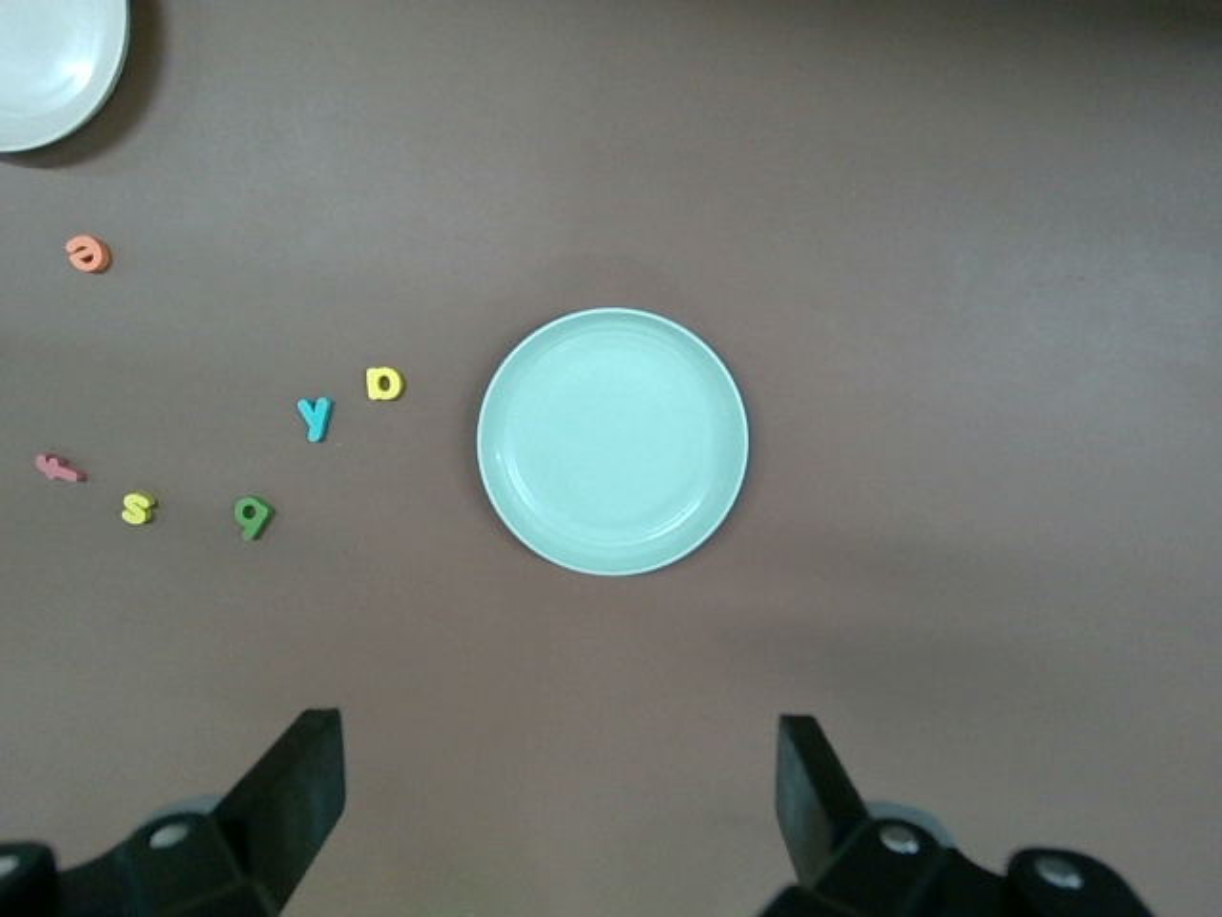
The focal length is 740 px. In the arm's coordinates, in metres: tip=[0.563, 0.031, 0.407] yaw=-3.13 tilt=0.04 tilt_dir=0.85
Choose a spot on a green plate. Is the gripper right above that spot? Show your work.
Green plate: at (611, 440)
Where the gripper would land: (610, 463)
Error right in the image ~ 0.001 m
Error up in the image ~ 0.017 m
Image right, in the arm's axes = (cos(yaw), sin(yaw)) = (cos(-3.13), sin(-3.13)) = (-1.000, -0.012)
Image up, in the arm's axes = (-sin(yaw), cos(yaw)) = (0.012, -1.000)
Move = error right * image right + error up * image up = 0.001 * (-1.000, -0.012) + 0.017 * (0.012, -1.000) = (-0.001, -0.017) m
New position = tip + move = (0.563, 0.031) + (-0.001, -0.017) = (0.562, 0.014) m
Distance to move = sqrt((-0.001)**2 + (-0.017)**2) = 0.017 m
Lined up (within 0.02 m)? 0.017 < 0.02, so yes
